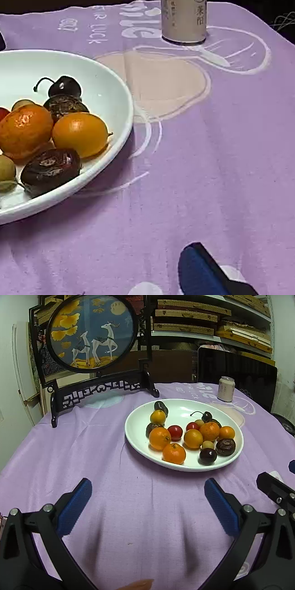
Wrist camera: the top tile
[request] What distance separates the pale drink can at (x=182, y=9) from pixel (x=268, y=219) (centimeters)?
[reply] 31.5 centimeters
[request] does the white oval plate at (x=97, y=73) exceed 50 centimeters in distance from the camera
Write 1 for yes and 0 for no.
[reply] 0
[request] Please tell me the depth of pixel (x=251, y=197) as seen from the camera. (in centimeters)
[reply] 24.1 centimeters
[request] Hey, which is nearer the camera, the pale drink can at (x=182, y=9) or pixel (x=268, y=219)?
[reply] pixel (x=268, y=219)
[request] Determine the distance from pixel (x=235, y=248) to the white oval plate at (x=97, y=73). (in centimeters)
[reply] 21.0 centimeters
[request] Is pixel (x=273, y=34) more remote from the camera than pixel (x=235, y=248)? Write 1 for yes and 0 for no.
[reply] 1
